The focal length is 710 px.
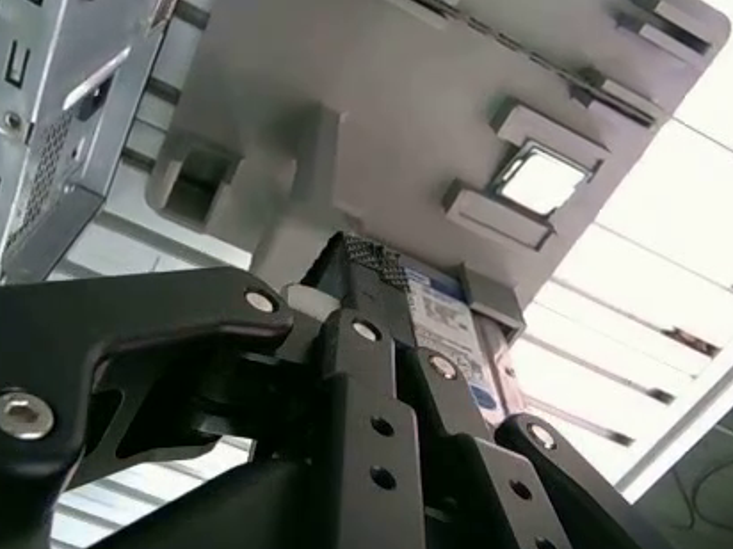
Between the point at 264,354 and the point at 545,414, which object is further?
the point at 545,414

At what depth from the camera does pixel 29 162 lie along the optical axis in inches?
7.48

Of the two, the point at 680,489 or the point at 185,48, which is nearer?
the point at 185,48

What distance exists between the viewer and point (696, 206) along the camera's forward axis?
390 millimetres

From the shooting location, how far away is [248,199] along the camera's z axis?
1.220ft

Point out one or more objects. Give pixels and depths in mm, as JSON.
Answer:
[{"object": "disk", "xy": [440, 324], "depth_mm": 335}]

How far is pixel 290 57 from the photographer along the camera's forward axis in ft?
1.113

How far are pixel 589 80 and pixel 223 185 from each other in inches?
6.91

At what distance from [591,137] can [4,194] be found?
27.2 cm

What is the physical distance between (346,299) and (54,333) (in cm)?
6.9

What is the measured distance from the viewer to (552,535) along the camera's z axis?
88 mm

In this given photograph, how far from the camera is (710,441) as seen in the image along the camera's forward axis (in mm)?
1545

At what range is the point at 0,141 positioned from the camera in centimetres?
18.5

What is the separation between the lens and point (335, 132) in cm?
32.5

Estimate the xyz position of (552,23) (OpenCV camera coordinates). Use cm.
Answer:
(8.4, -11.3, 33.4)

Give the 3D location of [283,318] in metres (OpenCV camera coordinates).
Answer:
(-0.014, 0.007, 0.115)

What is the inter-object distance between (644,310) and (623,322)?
14 millimetres

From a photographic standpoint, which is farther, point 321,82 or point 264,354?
point 321,82
